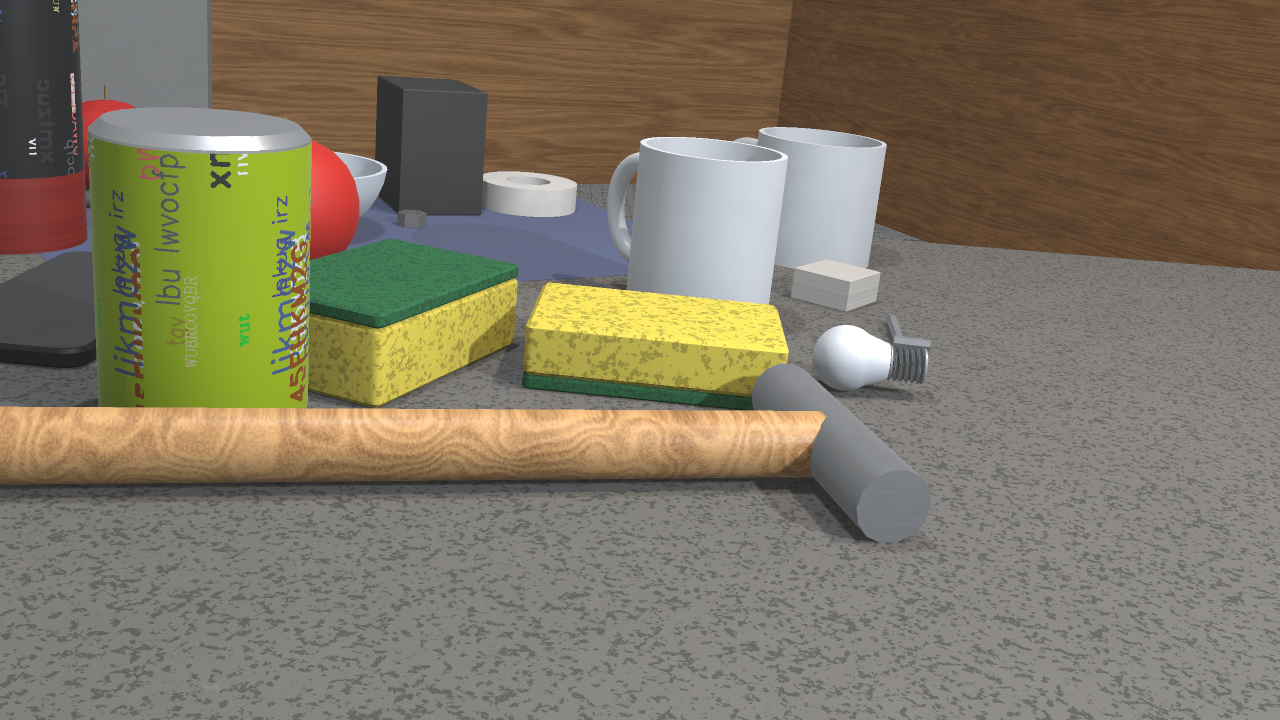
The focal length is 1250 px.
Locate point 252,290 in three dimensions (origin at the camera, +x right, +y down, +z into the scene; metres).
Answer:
(-0.133, -0.024, 0.428)

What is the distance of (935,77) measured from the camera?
4035 millimetres

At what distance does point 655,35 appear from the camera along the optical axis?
449.2 centimetres

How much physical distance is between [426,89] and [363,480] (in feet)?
1.507

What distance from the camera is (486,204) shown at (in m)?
0.882

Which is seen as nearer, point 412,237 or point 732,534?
point 732,534

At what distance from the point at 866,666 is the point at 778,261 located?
0.482m

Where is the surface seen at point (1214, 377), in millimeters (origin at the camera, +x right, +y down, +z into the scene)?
(299, 9, 649)

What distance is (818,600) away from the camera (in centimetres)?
37.6

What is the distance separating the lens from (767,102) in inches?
188.83

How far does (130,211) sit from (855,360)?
304mm

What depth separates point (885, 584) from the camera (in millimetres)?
390

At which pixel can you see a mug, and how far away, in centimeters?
[825, 194], 78.0 centimeters

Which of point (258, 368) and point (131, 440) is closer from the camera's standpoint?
point (131, 440)

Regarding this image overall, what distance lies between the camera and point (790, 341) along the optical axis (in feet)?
2.094

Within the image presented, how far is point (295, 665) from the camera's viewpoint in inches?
12.46

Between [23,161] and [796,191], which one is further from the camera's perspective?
[796,191]

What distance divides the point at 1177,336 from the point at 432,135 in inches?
18.95
